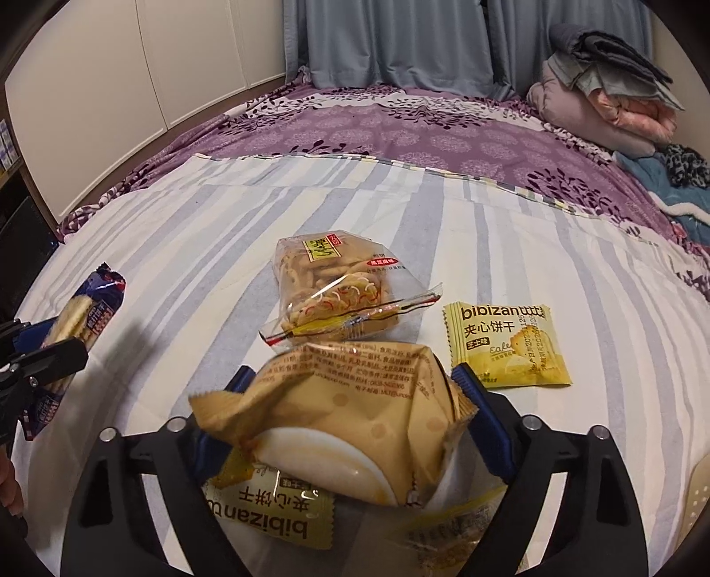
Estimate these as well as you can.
The crinkly tan wrapper at pixel <337, 422> lies at roughly 0.080m from the camera.
The spot at <425, 502> lies at roughly 0.065m from the camera.
The spot at <194, 285> lies at roughly 0.189m from the camera.
The spot at <511, 148> lies at roughly 0.521m from the camera.
